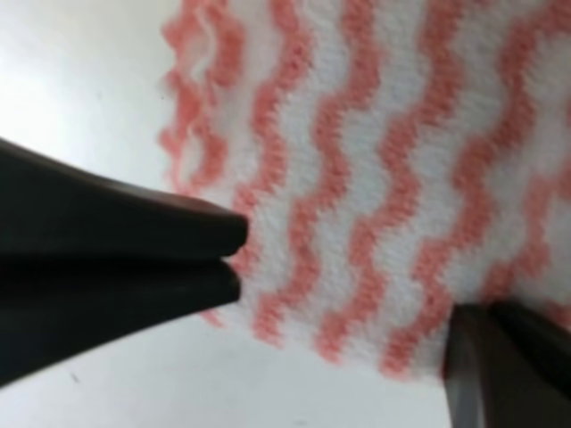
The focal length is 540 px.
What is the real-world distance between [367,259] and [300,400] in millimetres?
59

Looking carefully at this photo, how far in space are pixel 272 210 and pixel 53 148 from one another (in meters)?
0.07

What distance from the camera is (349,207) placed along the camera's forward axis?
125 mm

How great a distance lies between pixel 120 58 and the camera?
14.4cm

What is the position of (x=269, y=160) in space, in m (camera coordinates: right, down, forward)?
(-0.001, -0.016, 0.129)

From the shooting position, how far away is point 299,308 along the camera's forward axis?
13.5cm

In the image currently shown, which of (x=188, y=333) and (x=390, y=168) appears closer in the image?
(x=390, y=168)

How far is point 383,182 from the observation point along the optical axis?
0.12 meters

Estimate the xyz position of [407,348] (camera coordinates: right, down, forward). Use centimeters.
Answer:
(3.1, 2.8, 12.9)

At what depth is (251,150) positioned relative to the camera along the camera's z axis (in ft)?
0.43

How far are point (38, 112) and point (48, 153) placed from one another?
1.2 cm

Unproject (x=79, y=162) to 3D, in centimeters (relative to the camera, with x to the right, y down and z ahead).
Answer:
(-5.7, -2.0, 16.0)

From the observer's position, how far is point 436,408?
0.492ft

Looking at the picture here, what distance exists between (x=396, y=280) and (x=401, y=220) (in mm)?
14

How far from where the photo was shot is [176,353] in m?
0.17

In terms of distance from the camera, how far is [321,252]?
13.0 cm

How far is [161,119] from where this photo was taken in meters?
0.15

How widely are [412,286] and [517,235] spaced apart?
0.03 metres

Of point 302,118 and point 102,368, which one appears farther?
point 102,368

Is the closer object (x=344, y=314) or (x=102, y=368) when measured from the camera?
(x=344, y=314)

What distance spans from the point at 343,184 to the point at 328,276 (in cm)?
2.3
